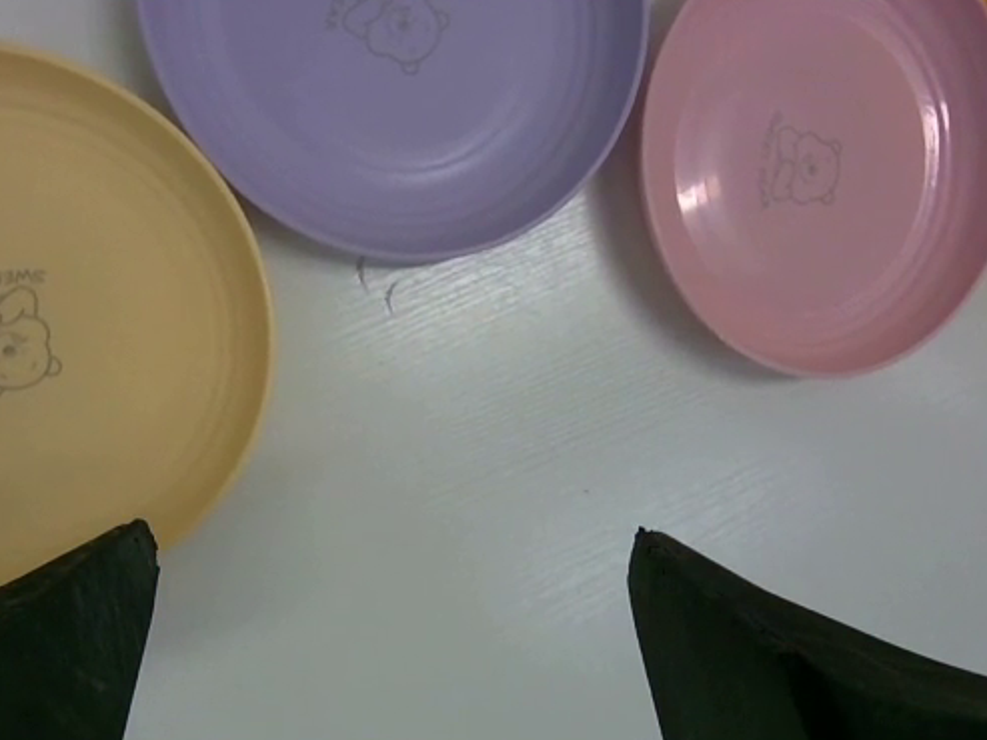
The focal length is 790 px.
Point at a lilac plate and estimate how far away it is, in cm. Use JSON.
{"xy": [407, 115], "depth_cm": 32.1}
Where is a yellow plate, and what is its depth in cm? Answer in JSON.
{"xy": [29, 301], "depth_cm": 29.7}
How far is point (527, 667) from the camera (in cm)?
37.3
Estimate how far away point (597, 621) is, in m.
0.38
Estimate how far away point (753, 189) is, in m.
0.36
